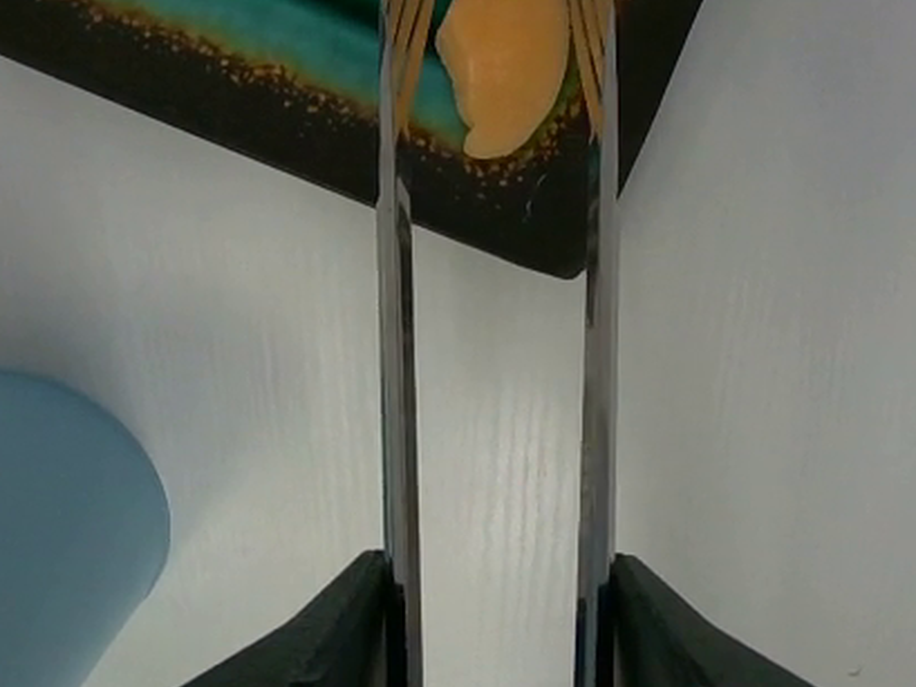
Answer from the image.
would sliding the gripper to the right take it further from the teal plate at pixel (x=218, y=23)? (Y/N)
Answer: Y
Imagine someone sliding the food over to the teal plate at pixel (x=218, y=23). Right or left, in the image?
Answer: Left
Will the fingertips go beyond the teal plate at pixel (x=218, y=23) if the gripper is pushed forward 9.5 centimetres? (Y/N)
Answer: N
